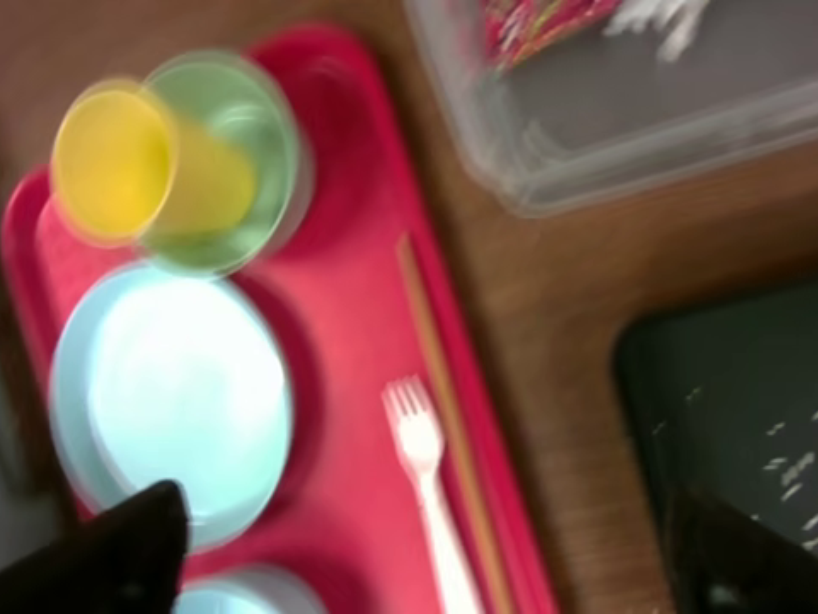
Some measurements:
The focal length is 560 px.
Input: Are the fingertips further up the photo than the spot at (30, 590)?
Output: Yes.
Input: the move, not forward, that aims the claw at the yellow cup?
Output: Left: 159mm, up: 7mm.
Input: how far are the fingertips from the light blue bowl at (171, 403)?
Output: 323mm.
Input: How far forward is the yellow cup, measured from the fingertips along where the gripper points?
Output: 241mm.
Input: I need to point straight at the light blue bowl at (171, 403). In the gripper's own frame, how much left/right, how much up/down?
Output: Left: 172mm, down: 141mm.
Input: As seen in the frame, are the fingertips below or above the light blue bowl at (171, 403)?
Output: Below.
